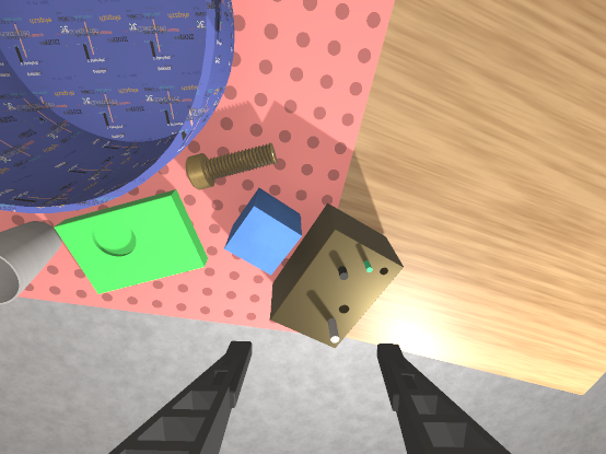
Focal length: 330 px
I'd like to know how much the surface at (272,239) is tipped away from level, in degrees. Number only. 0
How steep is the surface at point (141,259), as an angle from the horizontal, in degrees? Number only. 0
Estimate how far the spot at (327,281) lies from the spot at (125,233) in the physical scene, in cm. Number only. 20.2
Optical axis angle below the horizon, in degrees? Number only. 65
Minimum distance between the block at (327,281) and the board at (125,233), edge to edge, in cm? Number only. 7.6
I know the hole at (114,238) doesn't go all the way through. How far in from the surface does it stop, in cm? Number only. 0.4
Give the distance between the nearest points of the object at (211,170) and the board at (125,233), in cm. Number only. 2.6
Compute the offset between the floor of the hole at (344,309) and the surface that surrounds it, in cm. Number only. 1.0
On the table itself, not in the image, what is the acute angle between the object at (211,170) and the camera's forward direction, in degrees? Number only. 81
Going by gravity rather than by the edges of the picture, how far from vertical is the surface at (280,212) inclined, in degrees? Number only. 0
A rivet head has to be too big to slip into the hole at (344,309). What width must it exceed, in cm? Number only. 1.0
